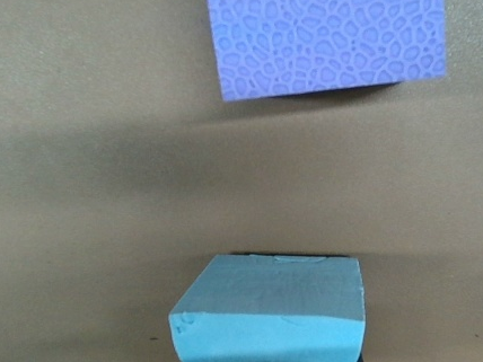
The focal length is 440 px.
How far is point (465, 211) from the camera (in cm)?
17.3
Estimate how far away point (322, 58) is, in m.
0.100
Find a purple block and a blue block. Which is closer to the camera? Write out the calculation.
Purple block: at (321, 19), depth ≈ 9.8 cm
Blue block: at (269, 355), depth ≈ 13.9 cm
Depths: 9.8 < 13.9
Closer: purple block
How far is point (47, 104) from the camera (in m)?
0.168
